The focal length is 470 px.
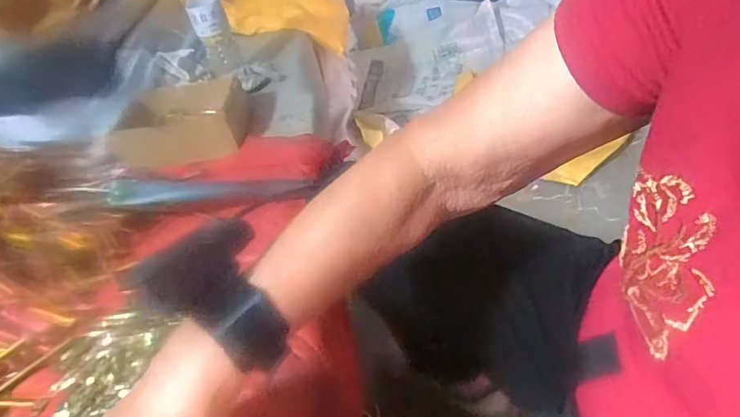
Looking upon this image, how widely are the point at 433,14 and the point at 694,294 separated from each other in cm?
168.8

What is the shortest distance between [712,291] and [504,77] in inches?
6.11

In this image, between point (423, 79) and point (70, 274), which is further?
point (423, 79)

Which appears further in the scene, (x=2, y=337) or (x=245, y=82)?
(x=245, y=82)

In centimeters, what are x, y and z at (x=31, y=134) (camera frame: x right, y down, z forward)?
(-61.9, -13.6, 86.5)

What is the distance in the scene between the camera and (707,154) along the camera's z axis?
21.1cm

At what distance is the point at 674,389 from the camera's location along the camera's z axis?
0.26 meters

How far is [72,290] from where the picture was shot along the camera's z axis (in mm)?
551

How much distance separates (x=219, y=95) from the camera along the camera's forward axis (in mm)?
817

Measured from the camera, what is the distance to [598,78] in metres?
0.23

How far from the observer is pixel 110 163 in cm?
72.3

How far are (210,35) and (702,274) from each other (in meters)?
0.87

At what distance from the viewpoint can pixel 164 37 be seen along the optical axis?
105.5 centimetres

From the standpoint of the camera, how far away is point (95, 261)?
0.57 meters

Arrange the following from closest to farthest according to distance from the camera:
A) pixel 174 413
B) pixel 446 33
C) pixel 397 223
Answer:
pixel 174 413 < pixel 397 223 < pixel 446 33

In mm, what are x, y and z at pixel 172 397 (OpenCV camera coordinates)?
(-108, 102, 262)

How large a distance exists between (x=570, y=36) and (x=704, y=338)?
6.45 inches

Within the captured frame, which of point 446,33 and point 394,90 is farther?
point 394,90

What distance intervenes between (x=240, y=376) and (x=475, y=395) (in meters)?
0.56

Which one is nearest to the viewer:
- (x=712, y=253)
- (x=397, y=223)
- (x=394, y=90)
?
(x=712, y=253)

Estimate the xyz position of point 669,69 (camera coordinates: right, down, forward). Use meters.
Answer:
(0.137, -0.064, 0.210)

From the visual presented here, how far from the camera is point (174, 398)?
0.26m

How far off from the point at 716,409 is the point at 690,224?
91mm
